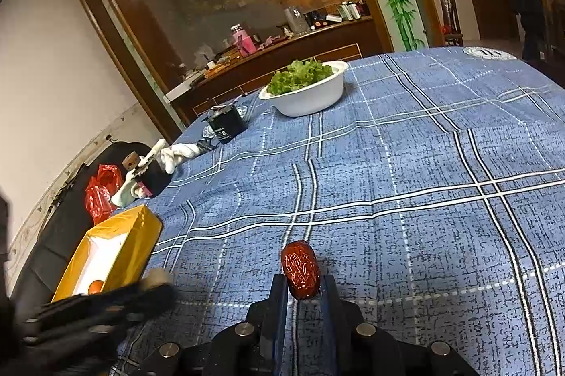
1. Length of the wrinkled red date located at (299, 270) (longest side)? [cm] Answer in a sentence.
The actual length of the wrinkled red date located at (299, 270) is close to 3.0 cm.
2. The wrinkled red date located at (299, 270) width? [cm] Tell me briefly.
The wrinkled red date located at (299, 270) measures 1.7 cm across.
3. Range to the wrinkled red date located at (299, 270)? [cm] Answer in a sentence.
Relative to the camera, the wrinkled red date located at (299, 270) sits at a depth of 11.8 cm.
